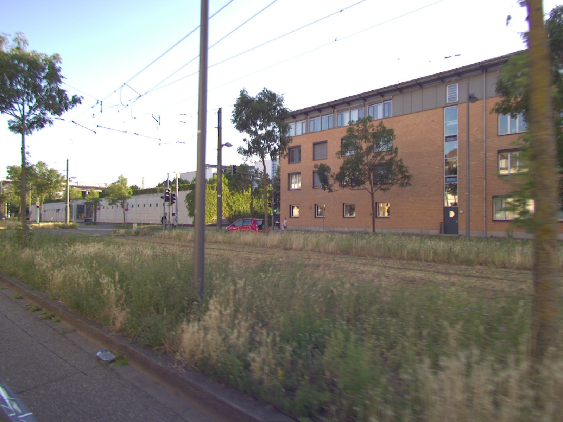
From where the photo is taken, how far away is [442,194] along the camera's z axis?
101 ft

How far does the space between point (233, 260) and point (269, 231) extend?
8941mm

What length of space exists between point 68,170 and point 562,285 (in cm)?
4844

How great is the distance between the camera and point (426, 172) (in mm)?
31807

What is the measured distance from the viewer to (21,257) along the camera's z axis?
345 inches

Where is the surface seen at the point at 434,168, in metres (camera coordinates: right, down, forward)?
(13.54, -3.68, 31.38)

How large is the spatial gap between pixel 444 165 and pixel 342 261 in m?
24.9

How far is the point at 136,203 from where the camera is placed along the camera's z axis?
68616 mm

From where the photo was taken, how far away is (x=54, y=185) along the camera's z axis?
48.9 metres

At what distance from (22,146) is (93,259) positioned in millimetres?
6321

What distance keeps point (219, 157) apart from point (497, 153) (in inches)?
866

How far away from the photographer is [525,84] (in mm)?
2526

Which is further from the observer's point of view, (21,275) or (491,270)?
(491,270)

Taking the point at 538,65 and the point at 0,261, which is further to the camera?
the point at 0,261

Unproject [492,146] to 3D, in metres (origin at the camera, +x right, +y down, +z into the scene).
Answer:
(16.89, -5.01, 28.45)

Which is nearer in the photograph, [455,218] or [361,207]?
[455,218]

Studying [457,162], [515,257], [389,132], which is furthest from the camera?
[457,162]

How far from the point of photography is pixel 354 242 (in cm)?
1353

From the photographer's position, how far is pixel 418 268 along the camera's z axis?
29.1 ft

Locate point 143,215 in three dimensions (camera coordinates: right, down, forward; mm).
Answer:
(-26359, 907, 66578)

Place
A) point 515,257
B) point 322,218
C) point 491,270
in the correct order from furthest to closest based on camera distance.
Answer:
point 322,218 → point 515,257 → point 491,270

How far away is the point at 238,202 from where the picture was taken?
2432 inches

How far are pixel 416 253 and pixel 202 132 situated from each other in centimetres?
942
